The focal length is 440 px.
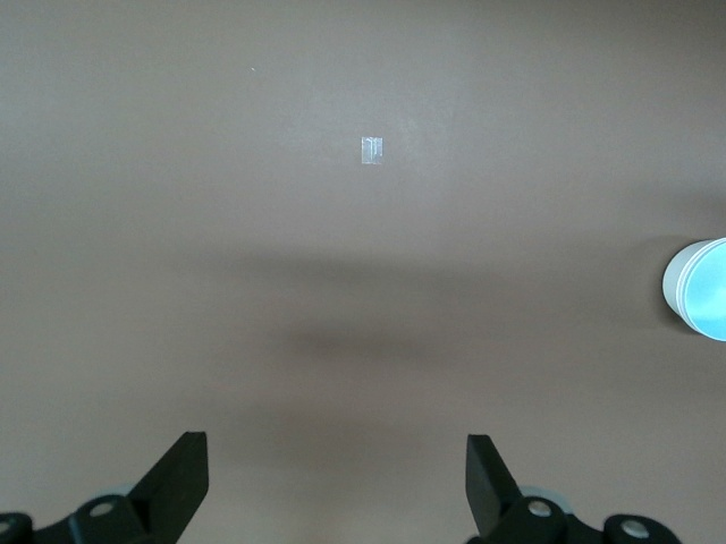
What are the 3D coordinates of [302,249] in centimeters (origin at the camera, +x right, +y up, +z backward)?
(-7.8, 3.3, -53.8)

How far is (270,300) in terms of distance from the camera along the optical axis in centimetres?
55.3

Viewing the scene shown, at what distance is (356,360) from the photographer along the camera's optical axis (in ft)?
1.86

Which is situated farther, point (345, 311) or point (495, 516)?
point (345, 311)

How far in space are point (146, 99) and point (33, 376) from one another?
1.295ft

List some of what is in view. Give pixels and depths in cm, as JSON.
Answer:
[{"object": "bowl", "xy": [702, 292], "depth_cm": 50.4}]

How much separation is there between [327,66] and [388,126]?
9.5 cm

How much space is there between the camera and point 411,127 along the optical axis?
506mm

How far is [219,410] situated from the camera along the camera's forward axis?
586mm

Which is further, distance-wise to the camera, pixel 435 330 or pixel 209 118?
pixel 435 330

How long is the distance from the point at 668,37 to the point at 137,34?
0.59 meters

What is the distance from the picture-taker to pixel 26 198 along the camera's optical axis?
0.53 meters

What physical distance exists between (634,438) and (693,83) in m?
0.45

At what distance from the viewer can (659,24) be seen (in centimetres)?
48.0

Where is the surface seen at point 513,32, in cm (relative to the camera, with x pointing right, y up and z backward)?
(16.3, 27.1, -48.3)

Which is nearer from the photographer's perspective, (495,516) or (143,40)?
(495,516)

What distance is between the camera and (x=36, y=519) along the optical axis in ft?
2.04

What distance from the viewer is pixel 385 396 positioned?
1.897 feet
